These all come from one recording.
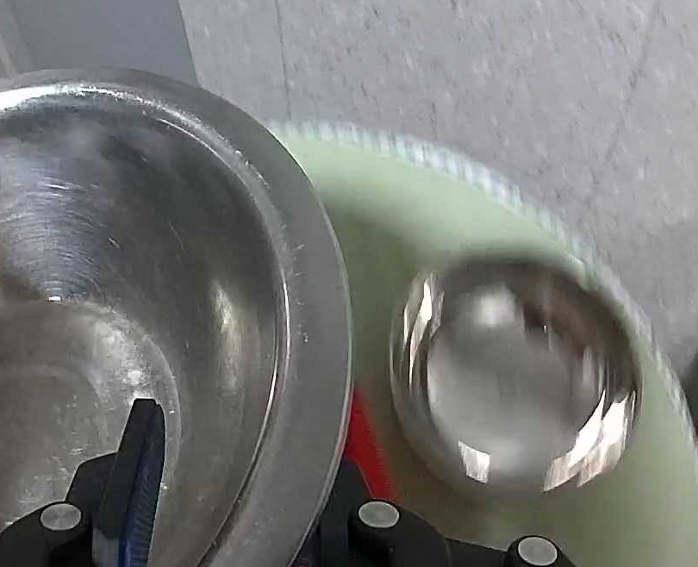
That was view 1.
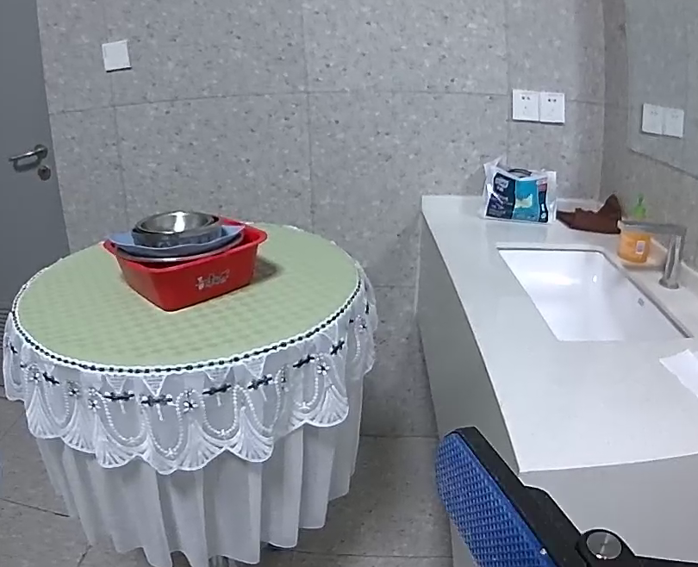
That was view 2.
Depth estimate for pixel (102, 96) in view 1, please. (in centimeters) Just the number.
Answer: 13.0
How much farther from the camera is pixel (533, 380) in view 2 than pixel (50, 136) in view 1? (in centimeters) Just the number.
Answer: 55.3
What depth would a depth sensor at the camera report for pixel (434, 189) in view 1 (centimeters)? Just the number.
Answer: 36.8
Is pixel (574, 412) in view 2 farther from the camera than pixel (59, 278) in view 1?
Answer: yes
